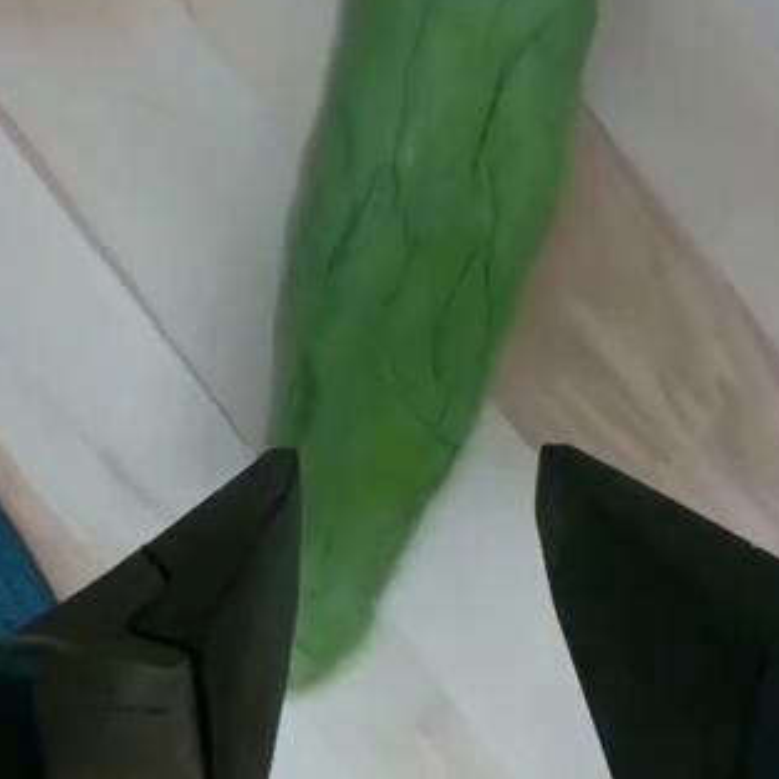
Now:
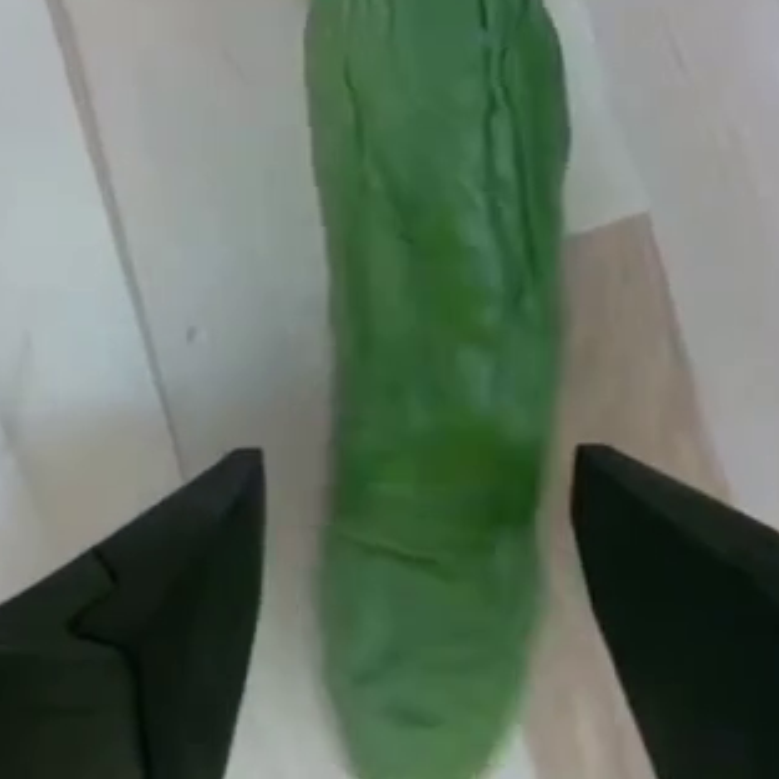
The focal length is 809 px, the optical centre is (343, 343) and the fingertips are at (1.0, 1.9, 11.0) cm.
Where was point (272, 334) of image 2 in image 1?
[274, 312]
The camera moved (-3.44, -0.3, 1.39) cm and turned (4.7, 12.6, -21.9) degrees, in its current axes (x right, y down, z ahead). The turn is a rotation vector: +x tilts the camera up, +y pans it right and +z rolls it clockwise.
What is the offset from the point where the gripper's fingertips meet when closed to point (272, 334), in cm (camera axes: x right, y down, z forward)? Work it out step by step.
Match in image 1: (274, 312)
Lens distortion: small
Corrected for the turn = (274, 312) rotated by (-4.7, -12.6, 21.9) degrees = (98, 318)
Disparity in x = 98 − 272 = -174 px
Pixels from centre = 98 − 343 = -245 px
Depth = (focal length × move right − pixels from centre × move ahead) ÷ disparity = (809 × (-3.44) − (-245) × 1.39) ÷ (-174) = (-2782.96 − (-340.55)) ÷ (-174) = -2442.41 ÷ (-174) = 14.0 cm
Right of the camera = (x − centre x) × depth ÷ focal length = (272 − 343) × 14.0 ÷ 809 = -1.2 cm
Down from the camera = (y − centre y) × depth ÷ focal length = (334 − 343) × 14.0 ÷ 809 = -0.2 cm
Offset = (right, down, depth) − fingertips = (-1.2, -0.2, 14.0) − (1.0, 1.9, 11.0) = (-2.2, -2.1, 3.0) cm
Between the fingers? no
